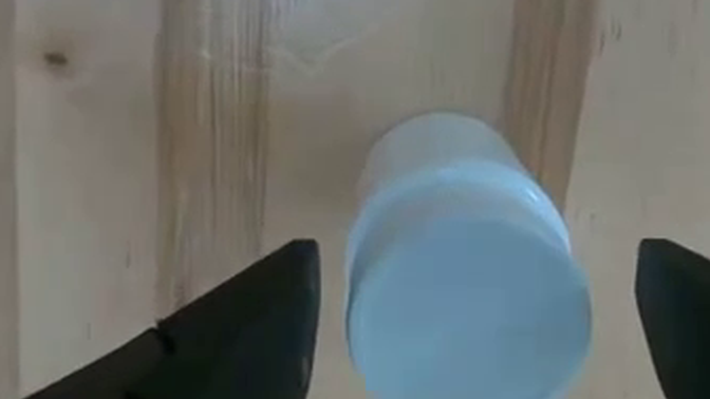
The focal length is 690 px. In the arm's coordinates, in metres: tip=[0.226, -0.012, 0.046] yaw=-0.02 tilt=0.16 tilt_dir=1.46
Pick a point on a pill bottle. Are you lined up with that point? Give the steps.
Pill bottle: at (463, 298)
Spot straight below the gripper: (493, 278)
Offset right in the picture ~ -0.005 m
Offset up in the picture ~ 0.003 m
Picture right, in the arm's axes = (cos(yaw), sin(yaw)) = (cos(-0.02), sin(-0.02)) = (1.000, -0.020)
Picture up, in the arm's axes = (-sin(yaw), cos(yaw)) = (0.020, 1.000)
Move = offset right * picture right + offset up * picture up = -0.005 * (1.000, -0.020) + 0.003 * (0.020, 1.000) = (-0.005, 0.003) m
New position = tip + move = (0.226, -0.012) + (-0.005, 0.003) = (0.221, -0.009) m
Distance to move = sqrt((-0.005)**2 + 0.003**2) = 0.006 m
Lined up (within 0.02 m)? 0.006 < 0.02, so yes
